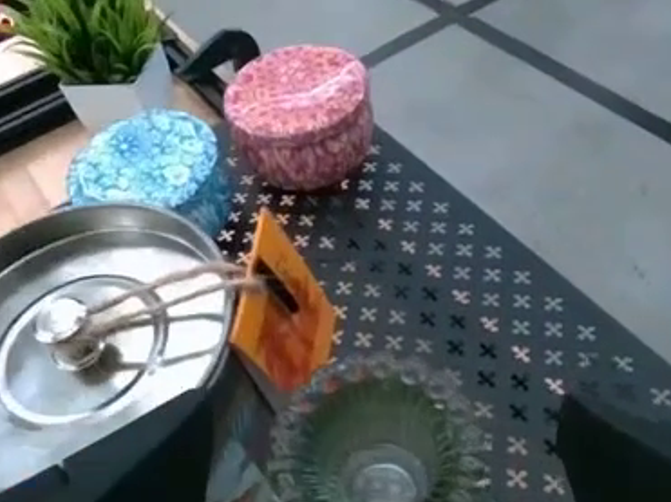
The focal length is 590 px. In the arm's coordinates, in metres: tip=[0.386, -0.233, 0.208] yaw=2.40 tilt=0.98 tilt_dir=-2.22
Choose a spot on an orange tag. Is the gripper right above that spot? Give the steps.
Orange tag: pixel (288, 311)
Where the gripper would land: (395, 426)
Offset right in the picture ≈ -0.025 m
Offset up in the picture ≈ 0.037 m
Picture right, in the arm's axes = (cos(yaw), sin(yaw)) = (cos(2.40), sin(2.40)) = (-0.737, 0.675)
Picture up, in the arm's axes = (-sin(yaw), cos(yaw)) = (-0.675, -0.737)
Move = offset right · picture right + offset up · picture up = -0.025 · (-0.737, 0.675) + 0.037 · (-0.675, -0.737) = (-0.007, -0.044) m
Target = tip + move = (0.386, -0.233) + (-0.007, -0.044) = (0.379, -0.277) m
Distance to move = √((-0.007)² + (-0.044)²) = 0.045 m
Lined up (within 0.02 m)? 0.045 ≥ 0.02, so no
